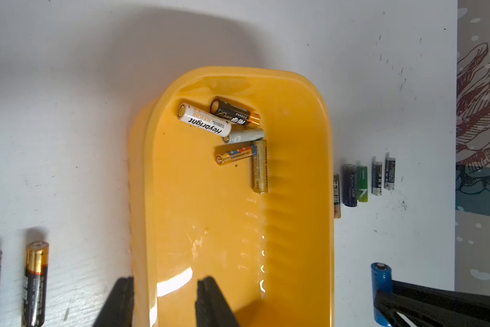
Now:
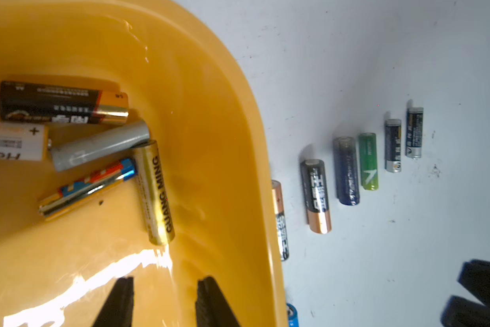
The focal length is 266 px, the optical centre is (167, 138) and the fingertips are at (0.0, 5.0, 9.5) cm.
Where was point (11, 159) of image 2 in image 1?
[215, 132]
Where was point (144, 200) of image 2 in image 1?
[257, 168]
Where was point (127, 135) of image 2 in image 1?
[256, 133]
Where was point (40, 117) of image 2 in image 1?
[229, 117]
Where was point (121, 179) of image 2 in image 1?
[250, 154]
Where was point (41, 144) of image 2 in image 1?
[229, 128]
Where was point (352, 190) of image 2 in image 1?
[353, 196]
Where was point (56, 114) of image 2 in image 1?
[235, 116]
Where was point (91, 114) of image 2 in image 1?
[246, 120]
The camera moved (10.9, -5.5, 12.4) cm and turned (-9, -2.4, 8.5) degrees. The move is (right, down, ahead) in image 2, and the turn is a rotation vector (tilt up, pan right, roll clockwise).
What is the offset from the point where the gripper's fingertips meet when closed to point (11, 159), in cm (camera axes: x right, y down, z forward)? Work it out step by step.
Same point in image 1: (215, 132)
Lens distortion: small
Without the rotation = (215, 132) rotated by (9, 2.4, -8.5) degrees = (223, 81)
Shift in x = 223 - 11 = 212 px
Pixels from centre = 223 - 167 = 56 px
Depth = (focal length * move right - pixels from centre * move ahead) / shift = (266 * 10.9 - 56 * 12.4) / 212 = (2899.4 - 694.4) / 212 = 2205 / 212 = 10.4 cm
Right of the camera = (x - centre x) * depth / focal length = (11 - 167) * 10.4 / 266 = -6.1 cm
Down from the camera = (y - centre y) * depth / focal length = (159 - 138) * 10.4 / 266 = 0.8 cm
Offset = (right, down, depth) - fingertips = (-6.1, 0.8, 10.4) - (0.0, 5.0, 9.5) = (-6.1, -4.2, 0.9) cm
Between the fingers? no
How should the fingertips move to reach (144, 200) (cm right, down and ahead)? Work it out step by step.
Same point in image 1: (257, 168)
Lens distortion: small
Without the rotation = (257, 168) rotated by (9, 2.4, -8.5) degrees = (270, 112)
Shift in x = 270 - 144 = 126 px
Pixels from centre = 270 - 167 = 103 px
Depth = (focal length * move right - pixels from centre * move ahead) / shift = (266 * 10.9 - 103 * 12.4) / 126 = (2899.4 - 1277.2) / 126 = 1622.2 / 126 = 12.9 cm
Right of the camera ≈ -1.1 cm
Down from the camera ≈ 2.8 cm
Offset = (right, down, depth) - fingertips = (-1.1, 2.8, 12.9) - (0.0, 5.0, 9.5) = (-1.1, -2.2, 3.4) cm
Between the fingers? no
